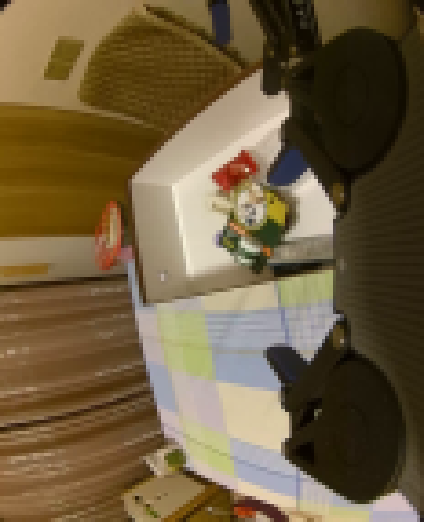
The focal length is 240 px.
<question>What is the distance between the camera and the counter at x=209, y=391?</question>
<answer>0.484 metres</answer>
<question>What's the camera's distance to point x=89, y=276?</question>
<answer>1.389 metres</answer>
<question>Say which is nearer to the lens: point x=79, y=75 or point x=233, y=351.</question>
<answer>Point x=233, y=351</answer>
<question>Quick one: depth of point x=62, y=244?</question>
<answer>0.681 metres</answer>
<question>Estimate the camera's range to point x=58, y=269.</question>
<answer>0.999 metres</answer>
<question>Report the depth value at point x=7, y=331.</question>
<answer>0.994 metres</answer>
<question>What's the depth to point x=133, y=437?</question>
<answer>1.307 metres</answer>
